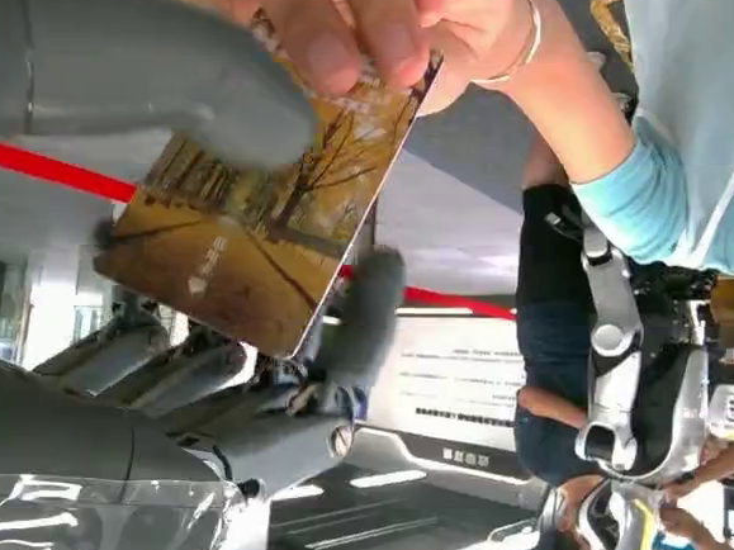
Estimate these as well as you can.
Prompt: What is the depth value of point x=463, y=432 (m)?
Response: about 6.33m

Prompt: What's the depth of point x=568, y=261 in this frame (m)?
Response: about 1.91m

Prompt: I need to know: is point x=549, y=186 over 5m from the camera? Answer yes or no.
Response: no

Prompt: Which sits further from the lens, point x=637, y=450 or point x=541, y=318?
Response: point x=541, y=318

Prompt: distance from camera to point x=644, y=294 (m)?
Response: about 1.72m

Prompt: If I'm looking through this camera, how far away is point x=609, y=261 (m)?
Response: about 1.61m

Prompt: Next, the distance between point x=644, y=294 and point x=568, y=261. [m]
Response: about 0.27m

